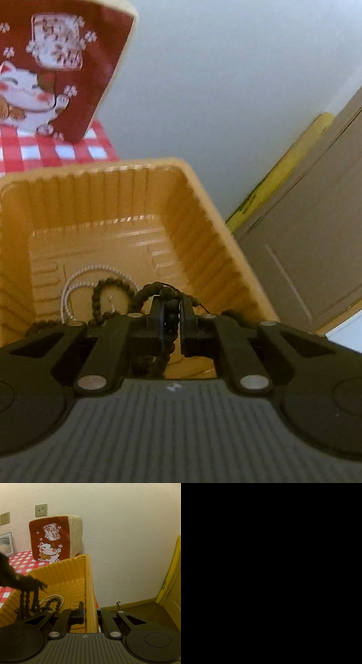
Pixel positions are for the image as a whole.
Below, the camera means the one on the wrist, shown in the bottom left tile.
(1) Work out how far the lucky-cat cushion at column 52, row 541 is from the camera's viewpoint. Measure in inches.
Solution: Somewhere near 16.8 inches.
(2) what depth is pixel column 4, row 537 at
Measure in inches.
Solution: About 19.2 inches.
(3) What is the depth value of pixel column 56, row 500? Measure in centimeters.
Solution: Depth: 53.0 centimeters.
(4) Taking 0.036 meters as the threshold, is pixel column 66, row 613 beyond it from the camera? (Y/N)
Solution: Y.
